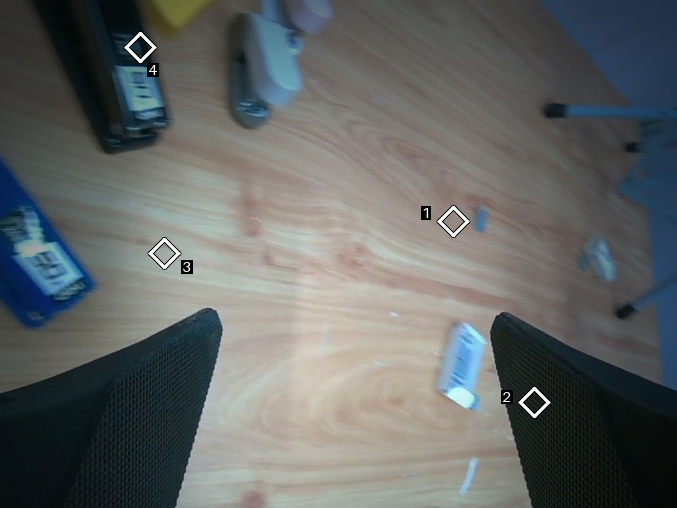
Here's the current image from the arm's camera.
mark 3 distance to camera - 0.25 m
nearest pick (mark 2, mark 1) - Mark 2
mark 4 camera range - 0.21 m
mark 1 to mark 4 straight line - 0.29 m
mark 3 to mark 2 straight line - 0.20 m
